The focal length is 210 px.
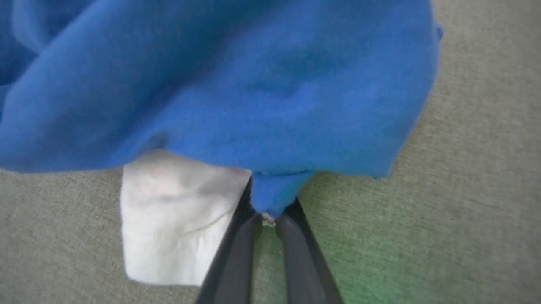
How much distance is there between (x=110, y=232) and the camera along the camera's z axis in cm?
10.3

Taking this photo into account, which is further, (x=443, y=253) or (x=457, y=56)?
(x=457, y=56)

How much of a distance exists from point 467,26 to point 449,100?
2.47 inches

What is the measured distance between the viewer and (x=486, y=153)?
103mm

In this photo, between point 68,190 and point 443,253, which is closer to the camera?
point 443,253

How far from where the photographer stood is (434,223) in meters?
0.094

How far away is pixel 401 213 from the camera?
0.096 m

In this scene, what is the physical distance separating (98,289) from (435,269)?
15.7 centimetres

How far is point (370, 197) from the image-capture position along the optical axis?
0.326 feet

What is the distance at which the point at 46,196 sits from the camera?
112 millimetres

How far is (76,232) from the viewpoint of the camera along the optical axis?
10.5 centimetres

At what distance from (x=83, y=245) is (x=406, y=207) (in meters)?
0.161

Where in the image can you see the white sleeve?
[168,219]

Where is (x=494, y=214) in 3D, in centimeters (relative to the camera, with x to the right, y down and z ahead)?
(10.8, 3.0, 9.4)

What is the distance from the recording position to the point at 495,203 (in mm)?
95

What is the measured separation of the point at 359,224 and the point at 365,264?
0.056ft

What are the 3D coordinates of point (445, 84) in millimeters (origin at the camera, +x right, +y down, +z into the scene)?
(103, -39, 118)
